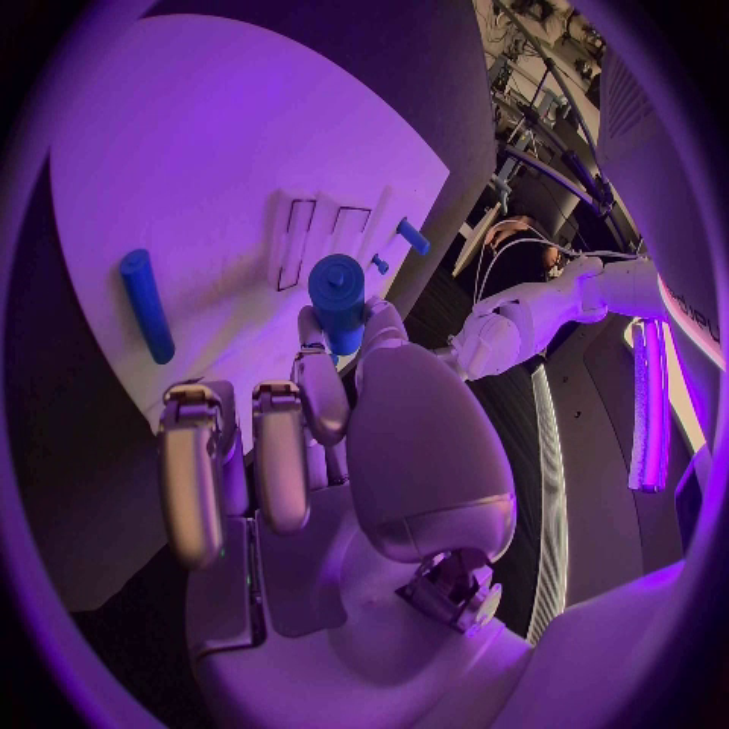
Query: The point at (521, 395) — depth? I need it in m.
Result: 1.926 meters.
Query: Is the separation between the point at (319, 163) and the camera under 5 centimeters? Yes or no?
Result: No.
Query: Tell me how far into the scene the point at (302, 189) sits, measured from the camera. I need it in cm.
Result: 10.9 centimeters.
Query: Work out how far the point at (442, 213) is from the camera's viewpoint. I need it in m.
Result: 0.354 meters.
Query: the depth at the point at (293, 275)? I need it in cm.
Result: 13.9 centimeters.
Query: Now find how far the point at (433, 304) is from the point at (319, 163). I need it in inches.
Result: 70.2 inches.
